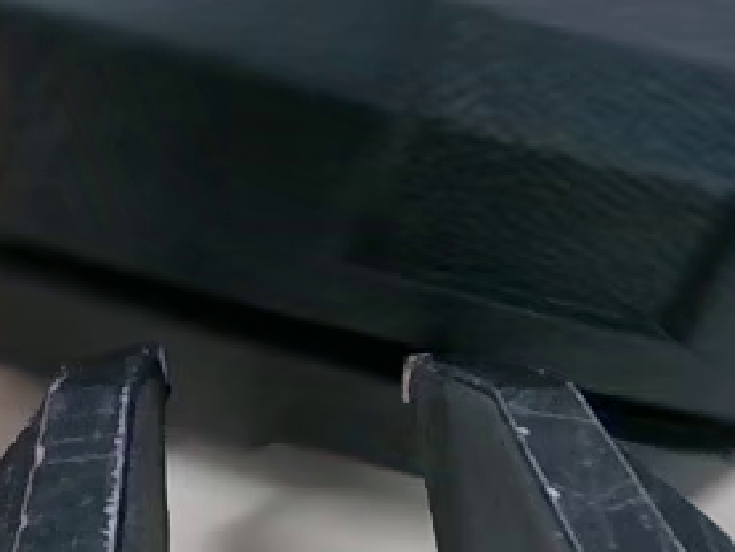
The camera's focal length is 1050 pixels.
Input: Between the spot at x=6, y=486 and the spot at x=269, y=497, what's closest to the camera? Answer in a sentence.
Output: The closer one is the spot at x=6, y=486.
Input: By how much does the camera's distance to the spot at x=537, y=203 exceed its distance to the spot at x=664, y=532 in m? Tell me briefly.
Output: Around 0.021 m, I think.
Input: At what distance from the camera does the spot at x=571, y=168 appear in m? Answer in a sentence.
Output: Its depth is about 0.091 m.
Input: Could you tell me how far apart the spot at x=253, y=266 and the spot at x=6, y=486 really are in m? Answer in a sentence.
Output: My estimate is 0.035 m.
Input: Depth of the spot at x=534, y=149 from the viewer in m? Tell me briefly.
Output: 0.090 m or so.
